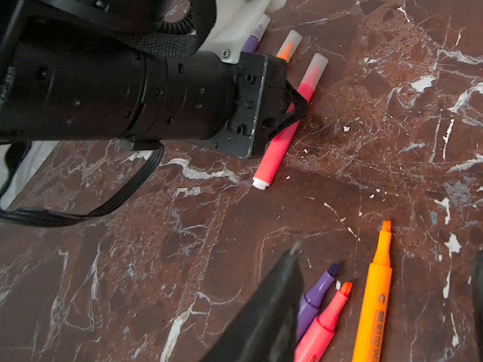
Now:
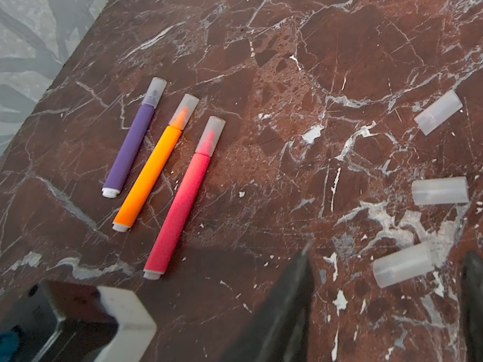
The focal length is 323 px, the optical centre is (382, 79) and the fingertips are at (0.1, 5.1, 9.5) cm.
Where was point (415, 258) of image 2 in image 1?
out of view
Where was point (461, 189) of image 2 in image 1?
out of view
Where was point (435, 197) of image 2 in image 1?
out of view
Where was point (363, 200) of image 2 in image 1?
[480, 153]
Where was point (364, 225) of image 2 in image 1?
[481, 177]
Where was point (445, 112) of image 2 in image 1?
out of view
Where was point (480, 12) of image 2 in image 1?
out of view
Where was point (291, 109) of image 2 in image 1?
[398, 57]
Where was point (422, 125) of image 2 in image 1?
out of view
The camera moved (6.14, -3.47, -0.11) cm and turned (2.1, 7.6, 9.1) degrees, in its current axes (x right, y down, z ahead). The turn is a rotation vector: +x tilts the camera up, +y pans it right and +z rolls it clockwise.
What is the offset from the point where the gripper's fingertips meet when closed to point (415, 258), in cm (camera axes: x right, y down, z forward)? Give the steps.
Same point in image 1: out of view, so can't triangulate
Depth ≈ 19.8 cm
Right of the camera ≈ 2.0 cm
Down from the camera ≈ 10.2 cm
Offset = (right, down, depth) - fingertips = (2.0, 10.2, 19.8) - (0.1, 5.1, 9.5) = (1.9, 5.1, 10.3) cm
Between the fingers? no
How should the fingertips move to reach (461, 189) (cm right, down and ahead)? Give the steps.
Same point in image 1: out of view, so can't triangulate
Depth ≈ 21.0 cm
Right of the camera ≈ 5.1 cm
Down from the camera ≈ 6.7 cm
Offset = (right, down, depth) - fingertips = (5.1, 6.7, 21.0) - (0.1, 5.1, 9.5) = (5.0, 1.6, 11.5) cm
Between the fingers? no
